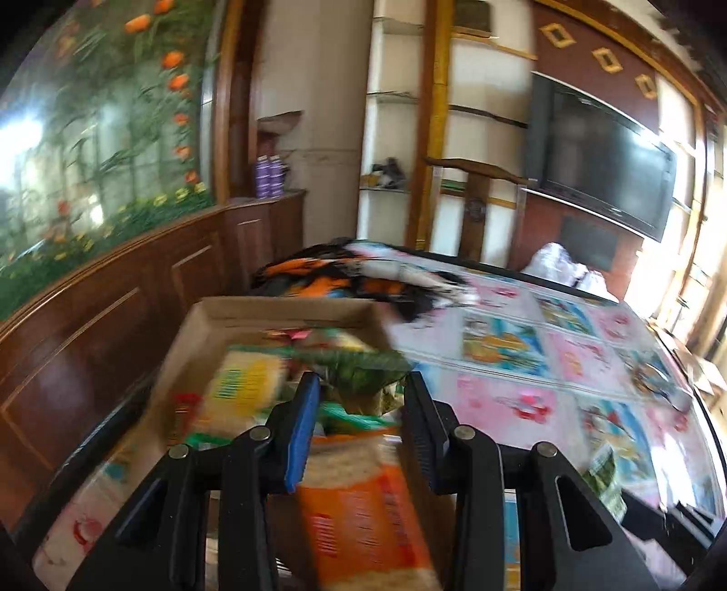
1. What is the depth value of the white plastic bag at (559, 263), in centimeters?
121.8 cm
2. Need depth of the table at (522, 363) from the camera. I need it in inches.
11.9 in
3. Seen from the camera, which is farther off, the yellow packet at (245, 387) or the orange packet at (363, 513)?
the yellow packet
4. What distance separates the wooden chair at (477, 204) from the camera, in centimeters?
98.1 cm
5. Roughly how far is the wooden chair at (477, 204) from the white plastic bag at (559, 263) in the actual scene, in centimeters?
67.0 cm
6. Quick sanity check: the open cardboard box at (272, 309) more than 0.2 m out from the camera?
yes
